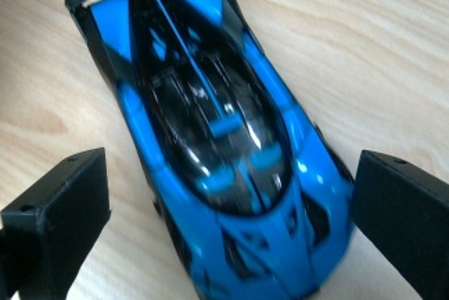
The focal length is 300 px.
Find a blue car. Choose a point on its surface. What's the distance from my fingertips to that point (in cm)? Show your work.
Where the fingertips would meet: at (222, 168), depth ≈ 11.2 cm
Blue car: at (250, 179), depth ≈ 10.4 cm
Ahead = object depth − fingertip depth = 10.4 − 11.2 = -0.8 cm
Right of the fingertips ≈ 0.9 cm
Down from the fingertips ≈ 0.3 cm
Distance = √(ahead² + right² + down²) = √((-0.8)² + 0.9² + 0.3²) = 1.2 cm
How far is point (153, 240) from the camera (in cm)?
12.3
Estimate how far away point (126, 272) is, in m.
0.119
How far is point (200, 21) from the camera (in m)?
0.101
